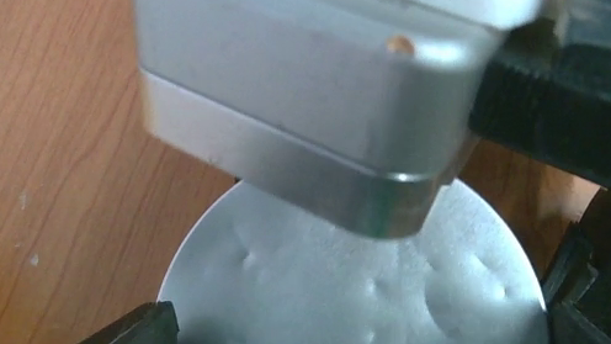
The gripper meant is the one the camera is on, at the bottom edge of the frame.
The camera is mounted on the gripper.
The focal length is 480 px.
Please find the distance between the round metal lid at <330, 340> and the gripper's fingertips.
0.7 cm
